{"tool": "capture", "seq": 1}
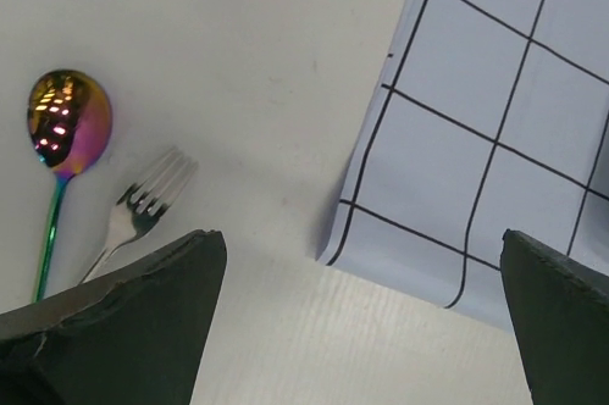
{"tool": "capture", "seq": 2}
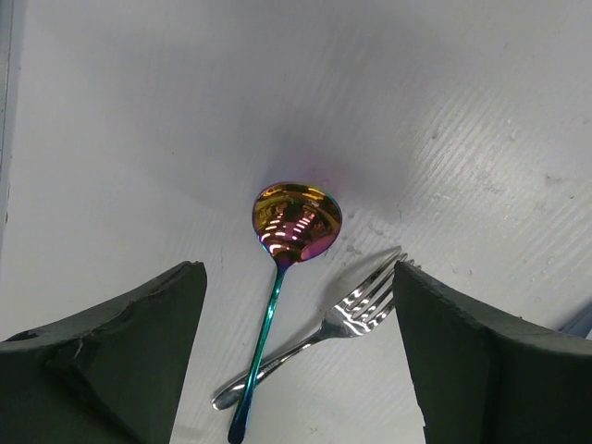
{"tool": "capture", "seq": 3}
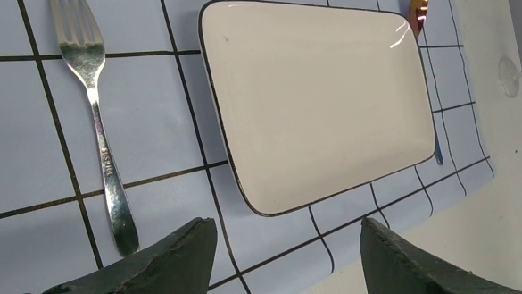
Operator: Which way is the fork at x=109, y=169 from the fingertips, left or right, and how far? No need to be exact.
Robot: Best guess: 11 cm left.
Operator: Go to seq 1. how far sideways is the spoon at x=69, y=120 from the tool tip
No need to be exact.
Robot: 14 cm left to line up with the spoon at x=69, y=120.
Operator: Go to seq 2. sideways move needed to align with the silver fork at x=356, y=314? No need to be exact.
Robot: Looks like 3 cm right.
